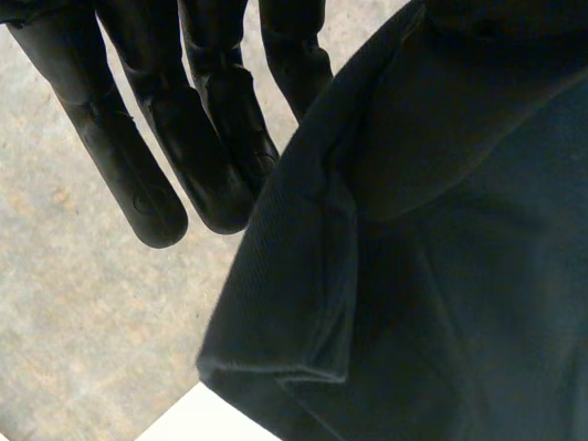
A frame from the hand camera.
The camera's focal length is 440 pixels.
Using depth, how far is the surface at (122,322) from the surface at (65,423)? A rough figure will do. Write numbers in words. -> One hundred ninety-six millimetres
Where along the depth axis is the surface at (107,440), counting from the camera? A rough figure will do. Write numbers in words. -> Seven hundred thirty-three millimetres
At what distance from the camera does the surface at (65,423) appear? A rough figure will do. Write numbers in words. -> Seven hundred eight millimetres
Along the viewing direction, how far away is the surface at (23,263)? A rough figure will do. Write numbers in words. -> Six hundred seventy-nine millimetres
